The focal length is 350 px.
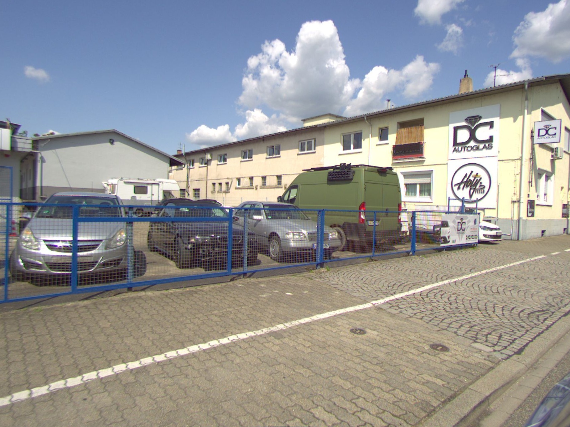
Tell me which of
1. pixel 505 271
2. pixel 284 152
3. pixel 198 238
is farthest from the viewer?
pixel 284 152

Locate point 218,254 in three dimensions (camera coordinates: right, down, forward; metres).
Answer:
(-1.36, 0.81, 7.28)

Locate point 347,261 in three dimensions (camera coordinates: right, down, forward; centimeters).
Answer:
(153, 115, 873)

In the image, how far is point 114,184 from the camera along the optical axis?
25333 mm

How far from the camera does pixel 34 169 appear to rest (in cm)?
3159

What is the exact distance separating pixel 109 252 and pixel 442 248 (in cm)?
1046

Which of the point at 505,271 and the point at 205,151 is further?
the point at 205,151

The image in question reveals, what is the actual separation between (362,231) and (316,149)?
1942 cm

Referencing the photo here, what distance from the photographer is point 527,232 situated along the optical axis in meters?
16.7

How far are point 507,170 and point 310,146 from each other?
16944 mm

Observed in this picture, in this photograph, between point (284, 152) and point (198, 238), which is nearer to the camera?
point (198, 238)

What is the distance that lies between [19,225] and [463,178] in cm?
1958

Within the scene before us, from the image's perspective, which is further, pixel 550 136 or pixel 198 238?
pixel 550 136

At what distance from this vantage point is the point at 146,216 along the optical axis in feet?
16.8

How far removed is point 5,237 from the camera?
4.12 meters

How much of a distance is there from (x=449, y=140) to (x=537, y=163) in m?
4.18

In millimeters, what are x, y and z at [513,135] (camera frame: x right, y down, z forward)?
(11081, -3653, 17202)

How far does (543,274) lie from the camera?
317 inches

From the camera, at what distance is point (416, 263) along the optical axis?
348 inches

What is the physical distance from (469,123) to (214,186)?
27.2m

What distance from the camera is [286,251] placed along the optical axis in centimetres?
843

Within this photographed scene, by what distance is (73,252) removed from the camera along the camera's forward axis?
4.58 metres

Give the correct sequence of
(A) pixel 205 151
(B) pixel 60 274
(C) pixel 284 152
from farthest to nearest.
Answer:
(A) pixel 205 151 → (C) pixel 284 152 → (B) pixel 60 274
